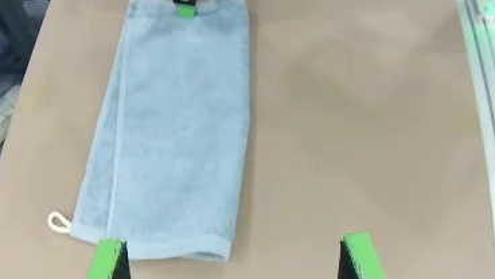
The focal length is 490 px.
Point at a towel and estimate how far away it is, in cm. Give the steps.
Location: (163, 178)
Edge pixels: (101, 114), (248, 134)
Size in the image = √((248 - 101)² + (134 - 114)²) = 148 px
Real size ≈ 18.0 cm
Distance from the camera = focal length · real size / size in the image = 490 · 18.0 / 148 = 59.6 cm
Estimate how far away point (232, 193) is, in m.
0.537
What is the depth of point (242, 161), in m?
0.554
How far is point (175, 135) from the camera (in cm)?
56.8
